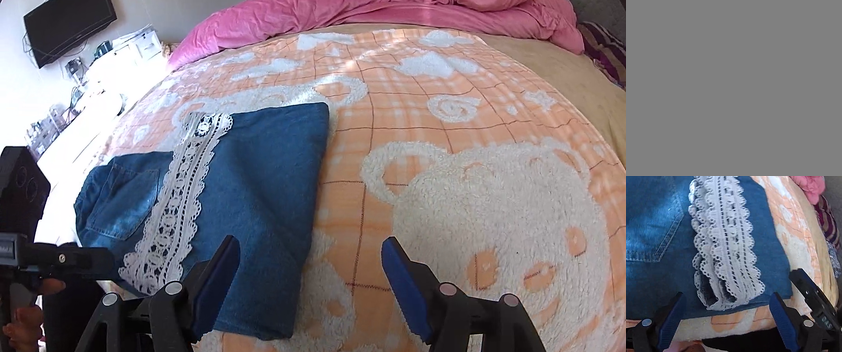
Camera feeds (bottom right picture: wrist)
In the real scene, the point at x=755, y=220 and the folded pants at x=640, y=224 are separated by 15.6 cm, point to point.
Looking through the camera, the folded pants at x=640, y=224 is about 9.4 cm away.
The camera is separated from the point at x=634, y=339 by 5.3 cm.
